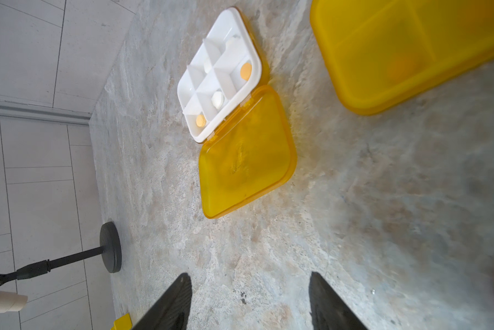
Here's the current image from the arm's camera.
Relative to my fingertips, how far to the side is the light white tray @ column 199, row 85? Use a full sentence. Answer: Lining my fingers up with the light white tray @ column 199, row 85 takes a sideways move of 4.8 cm to the left.
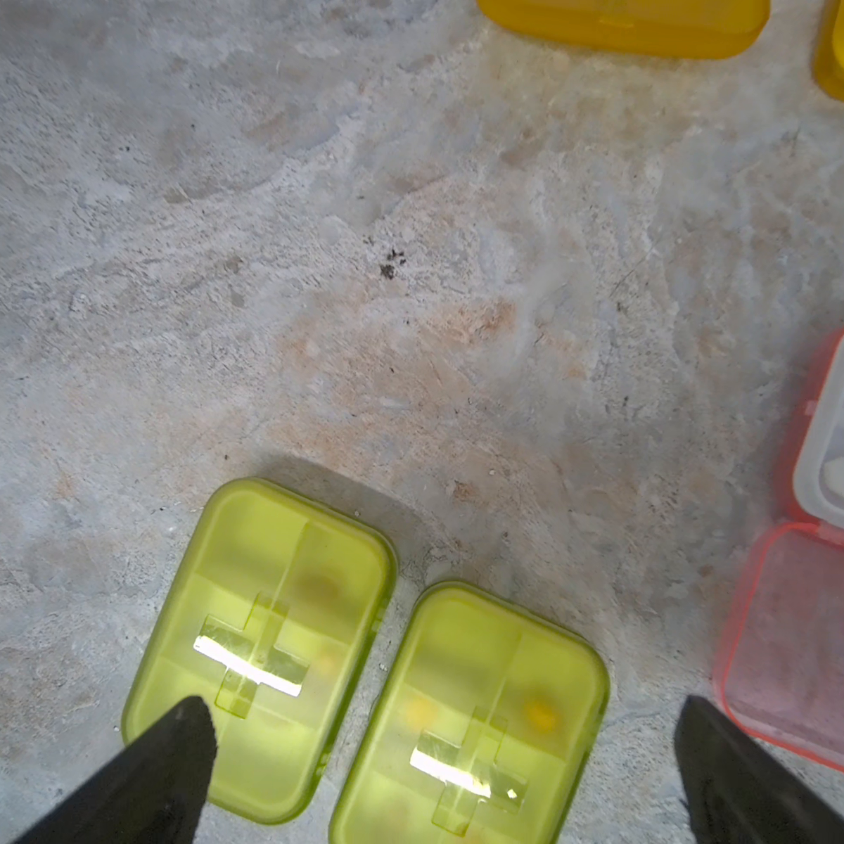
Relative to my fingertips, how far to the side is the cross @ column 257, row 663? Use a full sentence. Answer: Lining my fingers up with the cross @ column 257, row 663 takes a sideways move of 6.1 cm to the left.
